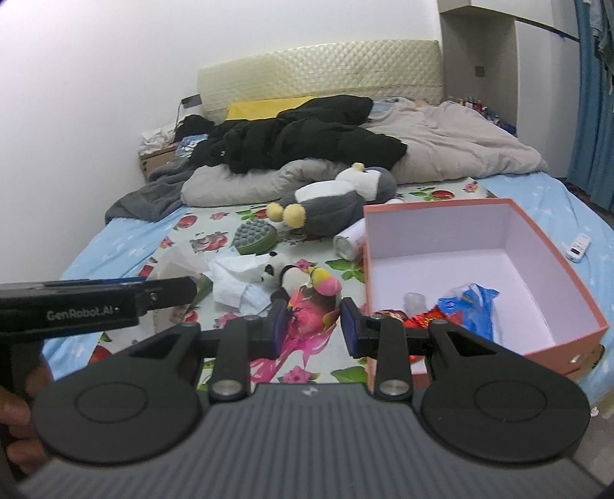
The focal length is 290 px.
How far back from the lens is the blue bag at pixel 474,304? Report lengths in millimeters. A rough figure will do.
361 mm

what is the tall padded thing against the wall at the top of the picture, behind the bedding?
it's a cream quilted headboard.

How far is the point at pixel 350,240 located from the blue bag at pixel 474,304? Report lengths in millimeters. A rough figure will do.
268 mm

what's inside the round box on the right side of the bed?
the box is actually rectangular, and it holds a blue plastic packet, something red and a small clear item.

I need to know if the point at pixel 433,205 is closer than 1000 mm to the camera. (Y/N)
Y

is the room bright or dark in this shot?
bright and evenly lit

